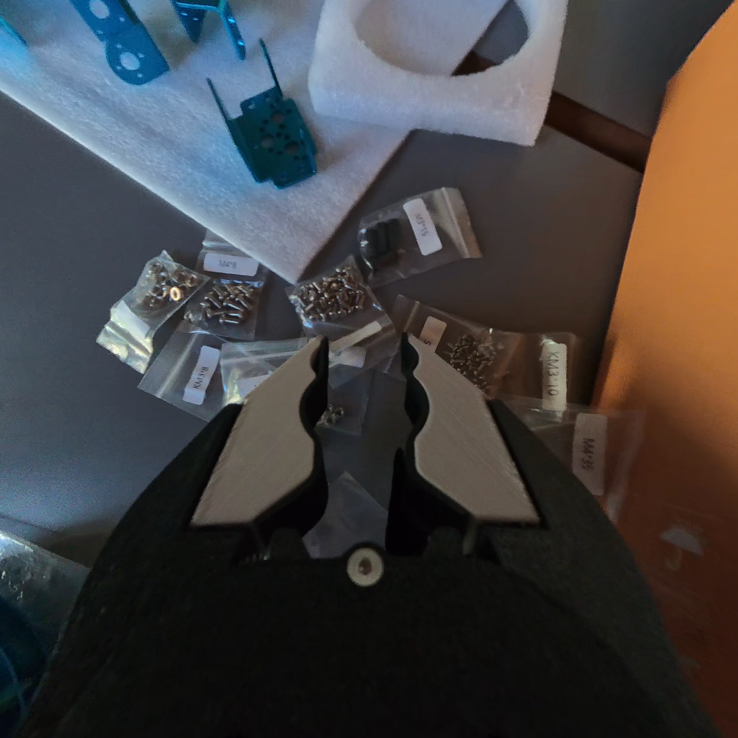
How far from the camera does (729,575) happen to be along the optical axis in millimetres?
72

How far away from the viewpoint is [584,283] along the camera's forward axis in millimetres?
154

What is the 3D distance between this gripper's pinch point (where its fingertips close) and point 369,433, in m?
0.046

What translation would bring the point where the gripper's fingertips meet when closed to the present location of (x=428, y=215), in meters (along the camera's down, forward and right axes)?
(-0.063, 0.005, 0.031)

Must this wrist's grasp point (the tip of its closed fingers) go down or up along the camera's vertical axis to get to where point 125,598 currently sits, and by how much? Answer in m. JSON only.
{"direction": "down", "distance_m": 0.053}

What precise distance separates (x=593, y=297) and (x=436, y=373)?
0.106 metres

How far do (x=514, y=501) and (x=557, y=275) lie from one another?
0.133 meters

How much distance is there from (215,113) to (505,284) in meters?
0.187

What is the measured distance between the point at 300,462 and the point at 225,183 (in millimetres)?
168

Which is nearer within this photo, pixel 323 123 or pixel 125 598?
pixel 125 598

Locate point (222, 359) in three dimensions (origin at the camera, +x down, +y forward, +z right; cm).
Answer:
(-0.5, 15.8, -7.5)

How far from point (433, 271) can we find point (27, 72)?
27.3cm

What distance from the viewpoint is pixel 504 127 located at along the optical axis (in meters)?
0.154

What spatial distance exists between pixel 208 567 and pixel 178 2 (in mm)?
250

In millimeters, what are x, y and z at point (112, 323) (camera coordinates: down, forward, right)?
(-24, 164, -136)

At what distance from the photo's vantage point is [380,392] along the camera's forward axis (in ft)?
0.498

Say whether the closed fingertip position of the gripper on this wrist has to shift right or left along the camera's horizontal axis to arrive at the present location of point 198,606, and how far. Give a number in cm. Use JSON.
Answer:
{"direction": "left", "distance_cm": 2.5}

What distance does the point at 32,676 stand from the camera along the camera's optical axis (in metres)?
0.126

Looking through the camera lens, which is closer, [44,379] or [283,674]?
[283,674]

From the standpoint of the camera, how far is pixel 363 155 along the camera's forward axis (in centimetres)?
16.6

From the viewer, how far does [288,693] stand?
39mm

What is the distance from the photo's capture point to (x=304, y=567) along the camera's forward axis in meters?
0.051

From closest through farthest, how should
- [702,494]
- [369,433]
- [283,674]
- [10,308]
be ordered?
[283,674], [702,494], [369,433], [10,308]

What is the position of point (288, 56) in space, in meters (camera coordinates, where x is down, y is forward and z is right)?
(-0.178, 0.176, -0.046)

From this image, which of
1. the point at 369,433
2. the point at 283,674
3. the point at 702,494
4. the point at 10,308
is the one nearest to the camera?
the point at 283,674

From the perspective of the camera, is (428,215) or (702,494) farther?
(428,215)

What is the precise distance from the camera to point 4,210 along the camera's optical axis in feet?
0.587
